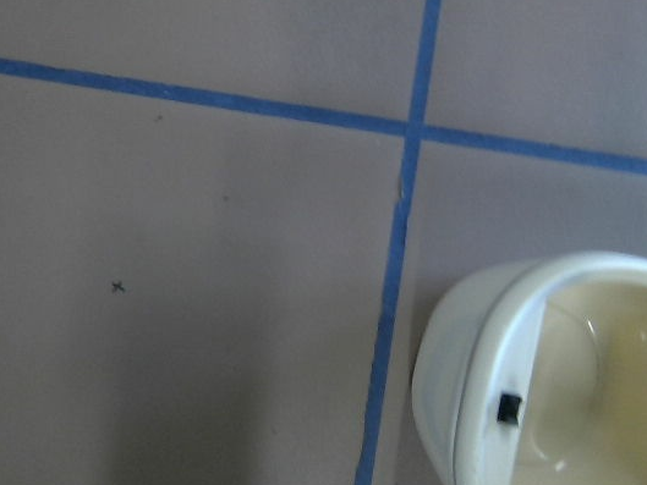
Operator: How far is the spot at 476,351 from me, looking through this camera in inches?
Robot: 8.7 inches
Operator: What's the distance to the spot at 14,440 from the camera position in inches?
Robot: 13.4 inches
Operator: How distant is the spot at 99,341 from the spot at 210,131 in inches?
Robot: 5.8 inches
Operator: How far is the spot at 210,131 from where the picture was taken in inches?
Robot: 13.9 inches
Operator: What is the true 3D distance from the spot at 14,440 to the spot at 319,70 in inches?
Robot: 11.7 inches
